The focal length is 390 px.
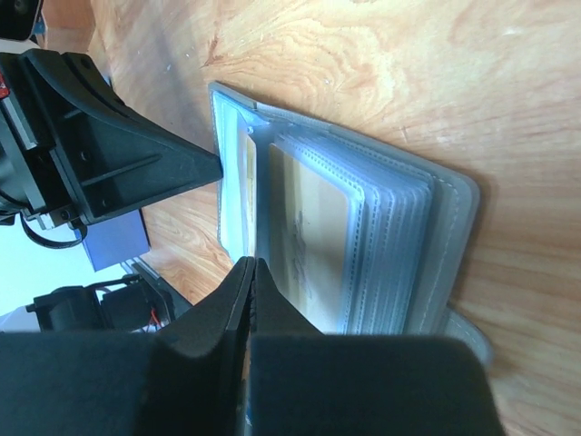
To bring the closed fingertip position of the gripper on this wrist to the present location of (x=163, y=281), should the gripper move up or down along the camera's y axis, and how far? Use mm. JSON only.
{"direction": "down", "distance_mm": 60}

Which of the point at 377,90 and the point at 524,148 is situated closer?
the point at 524,148

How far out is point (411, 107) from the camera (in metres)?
0.112

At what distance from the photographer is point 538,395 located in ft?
0.344

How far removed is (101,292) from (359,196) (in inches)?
19.70

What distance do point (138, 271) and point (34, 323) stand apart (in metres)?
0.151

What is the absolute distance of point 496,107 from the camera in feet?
0.306

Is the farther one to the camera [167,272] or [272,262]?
[167,272]

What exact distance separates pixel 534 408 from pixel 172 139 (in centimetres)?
19.5

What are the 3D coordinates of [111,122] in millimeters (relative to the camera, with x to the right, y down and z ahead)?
(-99, -53, 208)

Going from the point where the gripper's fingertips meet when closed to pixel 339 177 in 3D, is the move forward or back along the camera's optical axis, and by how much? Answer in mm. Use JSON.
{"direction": "back", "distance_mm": 35}

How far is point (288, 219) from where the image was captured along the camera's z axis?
149mm

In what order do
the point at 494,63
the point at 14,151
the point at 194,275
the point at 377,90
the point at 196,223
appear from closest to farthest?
the point at 494,63, the point at 377,90, the point at 14,151, the point at 196,223, the point at 194,275

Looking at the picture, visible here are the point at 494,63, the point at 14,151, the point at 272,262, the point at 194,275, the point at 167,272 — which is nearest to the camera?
the point at 494,63

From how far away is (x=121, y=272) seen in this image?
67.4cm

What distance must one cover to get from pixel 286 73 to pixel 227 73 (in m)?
0.053

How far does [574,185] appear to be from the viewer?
0.278 ft

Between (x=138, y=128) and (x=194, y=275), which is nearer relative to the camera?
(x=138, y=128)

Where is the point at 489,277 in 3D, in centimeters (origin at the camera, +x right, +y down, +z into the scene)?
(5.3, 1.6, 10.7)

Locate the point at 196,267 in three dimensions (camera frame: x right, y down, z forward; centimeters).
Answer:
(-8.4, 4.4, 34.3)

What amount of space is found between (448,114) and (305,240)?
0.202ft

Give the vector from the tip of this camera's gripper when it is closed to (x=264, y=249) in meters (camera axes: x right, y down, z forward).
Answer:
(0.003, -0.005, 0.022)

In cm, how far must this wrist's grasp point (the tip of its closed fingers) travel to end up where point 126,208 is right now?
11.1

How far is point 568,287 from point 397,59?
72 millimetres

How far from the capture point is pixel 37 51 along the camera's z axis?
0.662 feet

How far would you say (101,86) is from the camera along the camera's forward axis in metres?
0.232

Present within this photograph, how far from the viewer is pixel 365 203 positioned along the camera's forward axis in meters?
0.105
